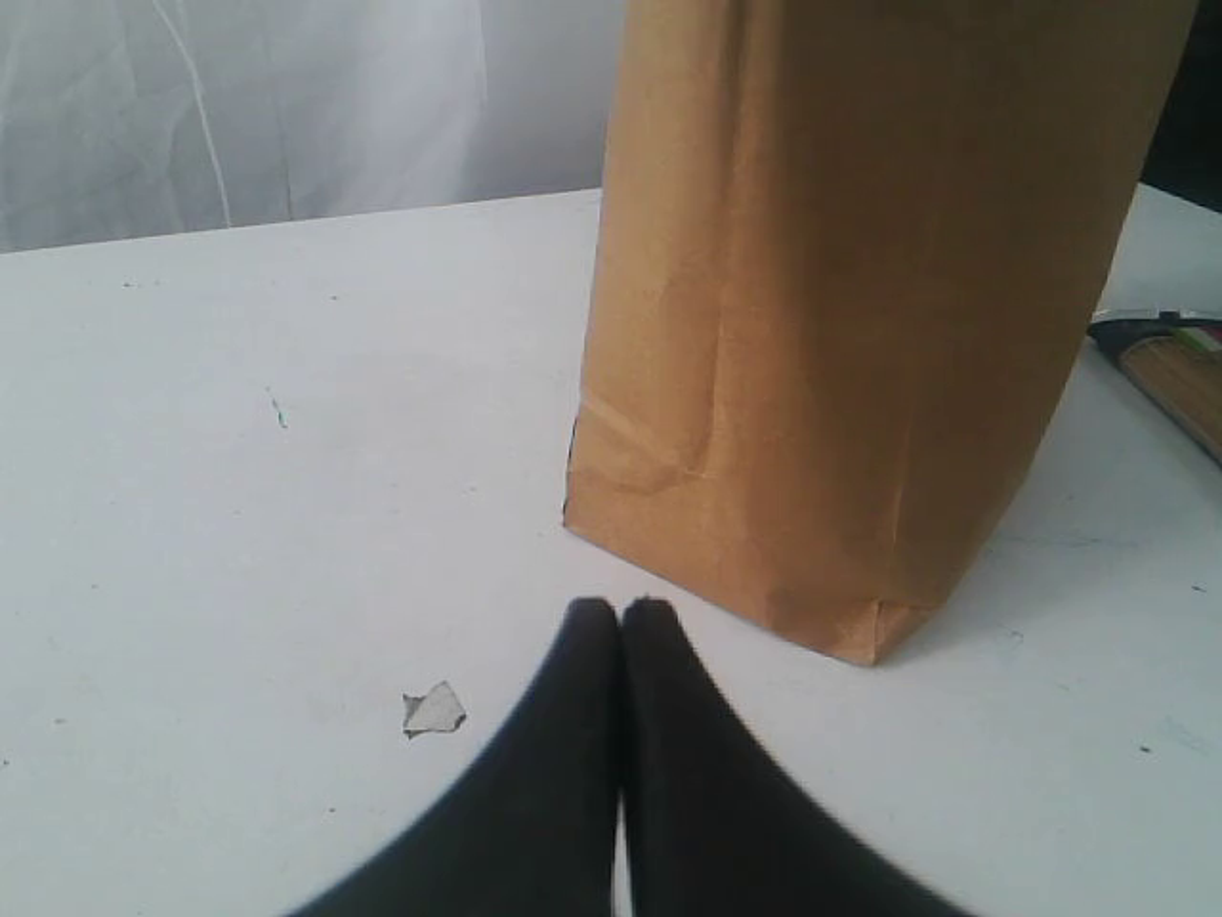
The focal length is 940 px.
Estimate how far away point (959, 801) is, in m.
0.29
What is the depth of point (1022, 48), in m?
0.23
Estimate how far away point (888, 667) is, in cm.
34.2
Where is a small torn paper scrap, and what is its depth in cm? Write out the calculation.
Location: (434, 711)
Edge pixels: (403, 723), (458, 703)
Apparent span = sqrt((458 - 403)^2 + (723 - 703)^2) = 59 px
Actual span: about 1.9 cm
Depth = focal length * actual span / apparent span = 940 * 1.9 / 59 = 30.3 cm
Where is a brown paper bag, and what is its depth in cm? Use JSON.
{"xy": [867, 199], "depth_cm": 25.3}
